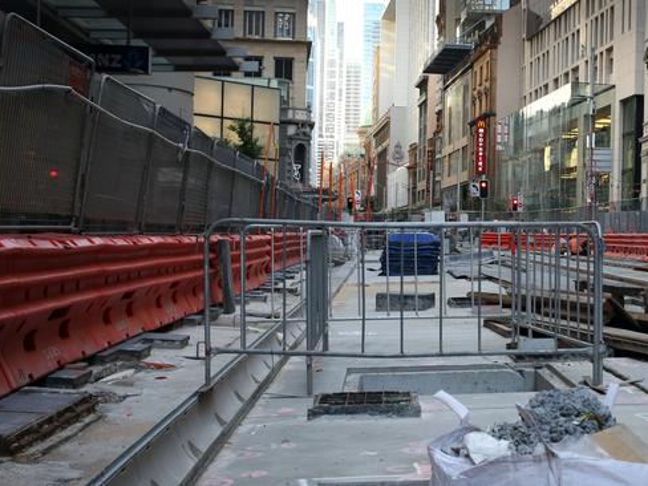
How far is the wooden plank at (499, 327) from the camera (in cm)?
924.2
